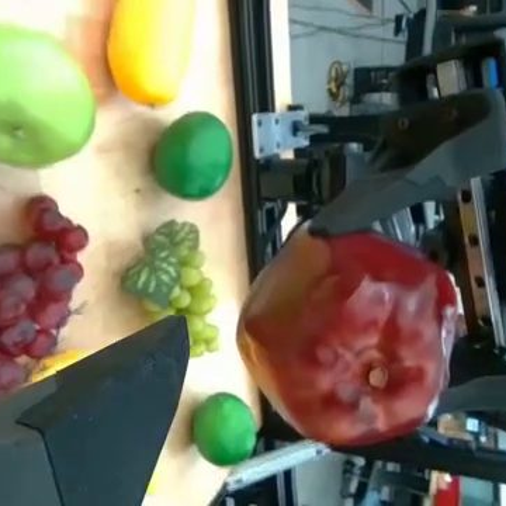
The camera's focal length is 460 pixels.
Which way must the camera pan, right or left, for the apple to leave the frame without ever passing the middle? Right
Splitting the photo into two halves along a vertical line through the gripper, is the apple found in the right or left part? Left
